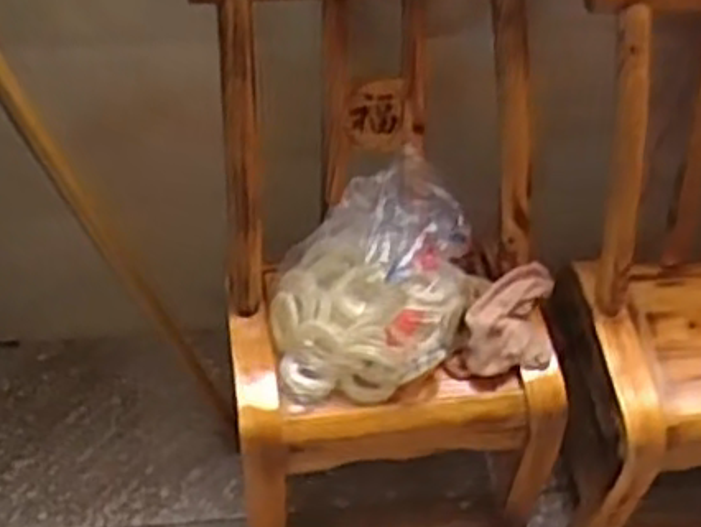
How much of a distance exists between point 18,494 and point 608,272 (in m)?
0.873

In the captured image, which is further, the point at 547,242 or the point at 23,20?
the point at 547,242

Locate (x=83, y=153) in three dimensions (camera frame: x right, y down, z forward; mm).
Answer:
(-356, -146, 1305)

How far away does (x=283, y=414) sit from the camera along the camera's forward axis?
113.8 centimetres

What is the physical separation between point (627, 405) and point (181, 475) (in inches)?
25.69

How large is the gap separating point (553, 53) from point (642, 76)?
0.389 feet

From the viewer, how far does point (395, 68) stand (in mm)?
1138

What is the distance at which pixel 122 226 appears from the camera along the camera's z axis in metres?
1.394

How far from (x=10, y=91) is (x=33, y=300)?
53.8cm

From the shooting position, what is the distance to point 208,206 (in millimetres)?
1401

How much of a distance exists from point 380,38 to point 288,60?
0.360ft

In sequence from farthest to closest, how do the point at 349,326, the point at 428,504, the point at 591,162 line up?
the point at 428,504 > the point at 591,162 > the point at 349,326

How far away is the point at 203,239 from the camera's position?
56.51 inches

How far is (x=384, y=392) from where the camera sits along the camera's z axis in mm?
1140

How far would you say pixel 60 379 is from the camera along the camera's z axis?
4.943 ft

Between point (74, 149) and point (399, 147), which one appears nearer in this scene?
point (399, 147)

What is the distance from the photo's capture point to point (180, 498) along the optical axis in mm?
1420

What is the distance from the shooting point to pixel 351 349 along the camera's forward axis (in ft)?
3.656

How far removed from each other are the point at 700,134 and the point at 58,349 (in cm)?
99.4

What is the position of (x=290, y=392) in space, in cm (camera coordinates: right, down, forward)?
(-6.9, 15.0, 113.5)

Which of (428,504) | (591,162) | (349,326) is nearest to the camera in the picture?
(349,326)

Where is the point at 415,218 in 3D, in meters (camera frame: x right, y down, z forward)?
(0.078, -0.054, 1.164)

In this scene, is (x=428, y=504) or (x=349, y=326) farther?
(x=428, y=504)
